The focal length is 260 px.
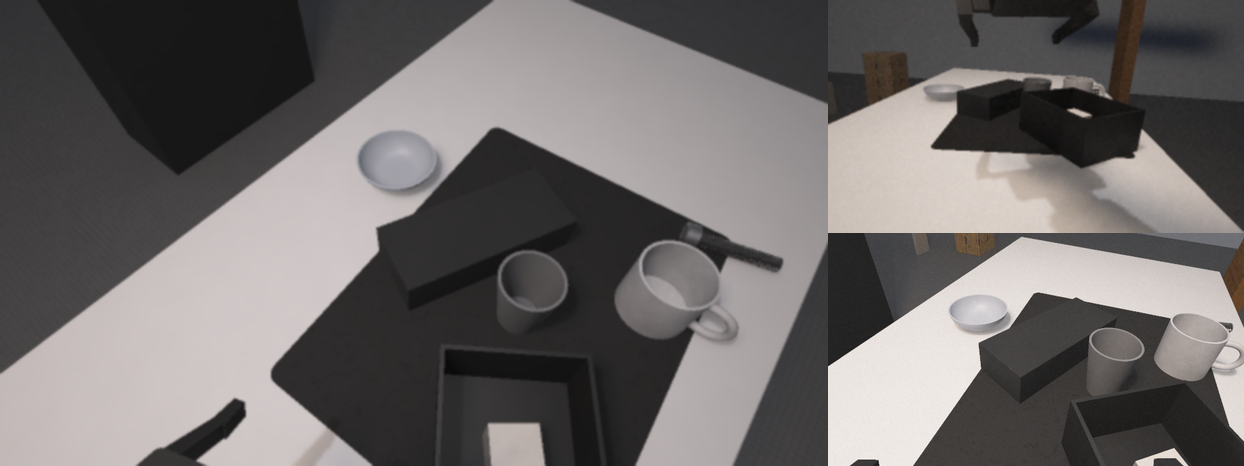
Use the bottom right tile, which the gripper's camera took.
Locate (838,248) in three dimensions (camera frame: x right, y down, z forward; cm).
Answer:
(-100.7, -51.9, 134.8)

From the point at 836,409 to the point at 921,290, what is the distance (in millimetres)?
2300

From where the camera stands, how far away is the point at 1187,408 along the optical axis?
0.989ft

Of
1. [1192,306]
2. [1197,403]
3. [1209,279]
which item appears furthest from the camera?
[1209,279]

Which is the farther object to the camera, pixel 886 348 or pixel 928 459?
pixel 886 348

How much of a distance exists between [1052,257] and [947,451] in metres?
0.66

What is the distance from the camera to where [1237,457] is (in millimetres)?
250

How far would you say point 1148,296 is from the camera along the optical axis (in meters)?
0.64

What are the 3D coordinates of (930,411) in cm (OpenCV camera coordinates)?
(-13.8, 8.3, 34.8)

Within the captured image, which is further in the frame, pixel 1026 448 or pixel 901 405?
pixel 901 405

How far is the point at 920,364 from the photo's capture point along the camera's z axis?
1.366 feet

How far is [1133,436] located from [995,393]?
0.19m

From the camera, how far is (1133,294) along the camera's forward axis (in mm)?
646

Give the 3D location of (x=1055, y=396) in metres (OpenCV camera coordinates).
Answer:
(0.028, 0.068, 0.379)

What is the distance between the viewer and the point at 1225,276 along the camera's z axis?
2.20 m

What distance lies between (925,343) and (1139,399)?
1.154 ft

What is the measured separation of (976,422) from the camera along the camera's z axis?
338 millimetres

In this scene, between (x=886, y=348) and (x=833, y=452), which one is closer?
(x=833, y=452)

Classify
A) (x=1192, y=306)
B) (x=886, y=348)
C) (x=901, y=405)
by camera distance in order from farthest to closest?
(x=1192, y=306), (x=886, y=348), (x=901, y=405)

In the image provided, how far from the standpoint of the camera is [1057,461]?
304 millimetres

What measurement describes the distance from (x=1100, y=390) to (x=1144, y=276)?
1.634ft

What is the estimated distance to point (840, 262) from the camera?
1372 mm

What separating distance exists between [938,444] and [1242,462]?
0.31 meters
